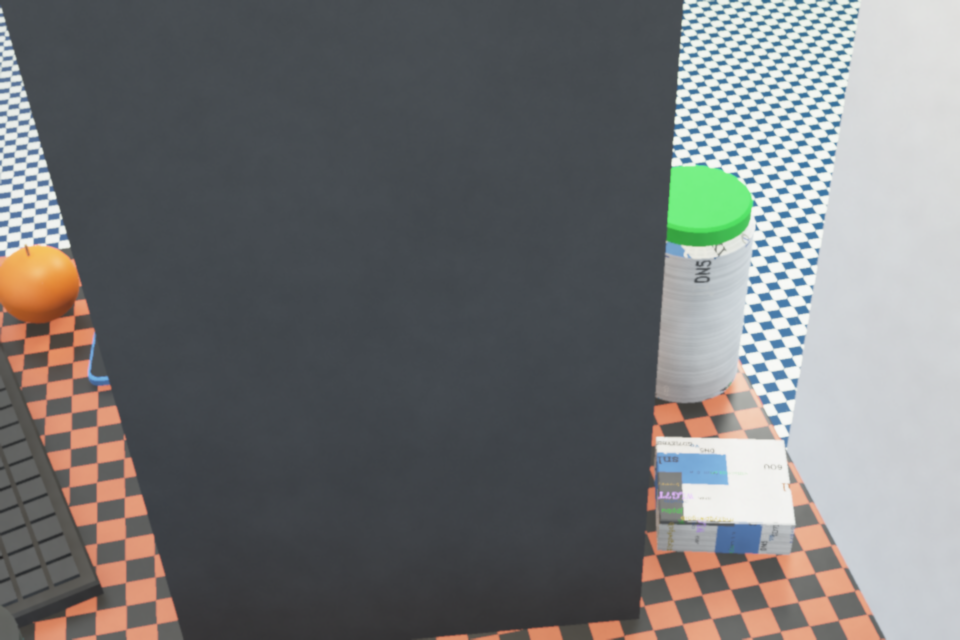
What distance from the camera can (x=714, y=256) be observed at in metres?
0.859

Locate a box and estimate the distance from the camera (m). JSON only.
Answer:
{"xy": [723, 496], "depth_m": 0.844}

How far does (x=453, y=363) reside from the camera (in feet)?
2.184

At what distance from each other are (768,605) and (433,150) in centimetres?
38.8

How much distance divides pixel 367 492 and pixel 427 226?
176mm

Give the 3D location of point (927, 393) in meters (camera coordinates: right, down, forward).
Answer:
(0.368, 0.060, 1.122)

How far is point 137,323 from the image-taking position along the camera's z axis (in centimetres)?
63.2

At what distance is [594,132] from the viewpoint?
23.06 inches

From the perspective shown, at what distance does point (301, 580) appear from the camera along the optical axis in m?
0.763

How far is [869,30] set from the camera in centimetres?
112.1

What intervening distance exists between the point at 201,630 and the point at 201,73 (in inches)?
14.41

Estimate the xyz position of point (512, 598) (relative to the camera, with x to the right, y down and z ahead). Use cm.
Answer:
(1.9, 16.1, 79.0)

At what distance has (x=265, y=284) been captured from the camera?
62.4cm

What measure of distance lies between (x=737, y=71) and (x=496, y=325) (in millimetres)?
2212

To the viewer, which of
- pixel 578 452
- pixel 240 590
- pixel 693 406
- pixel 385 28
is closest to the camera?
pixel 385 28

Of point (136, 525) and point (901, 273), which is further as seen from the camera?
point (901, 273)

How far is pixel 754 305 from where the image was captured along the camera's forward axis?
7.205 ft

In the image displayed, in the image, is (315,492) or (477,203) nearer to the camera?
(477,203)
